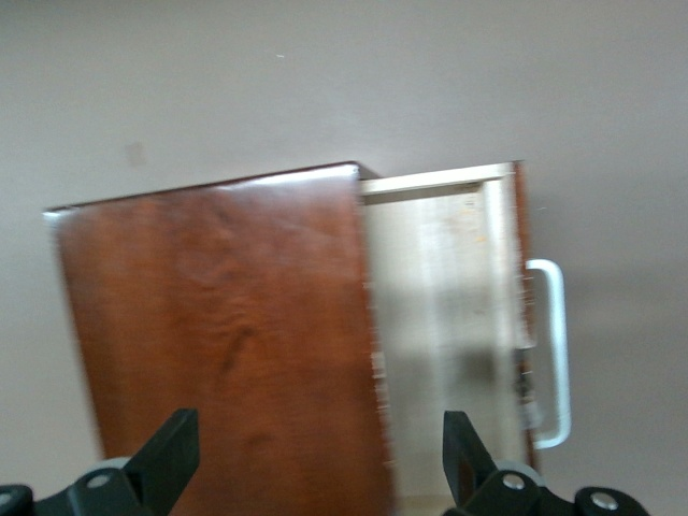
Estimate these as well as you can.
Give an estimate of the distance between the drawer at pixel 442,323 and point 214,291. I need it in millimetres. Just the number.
205
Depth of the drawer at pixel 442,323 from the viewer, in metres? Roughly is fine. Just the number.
0.39
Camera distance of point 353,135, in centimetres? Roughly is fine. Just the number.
49
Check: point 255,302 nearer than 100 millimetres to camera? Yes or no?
No
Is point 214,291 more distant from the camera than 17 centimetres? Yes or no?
Yes
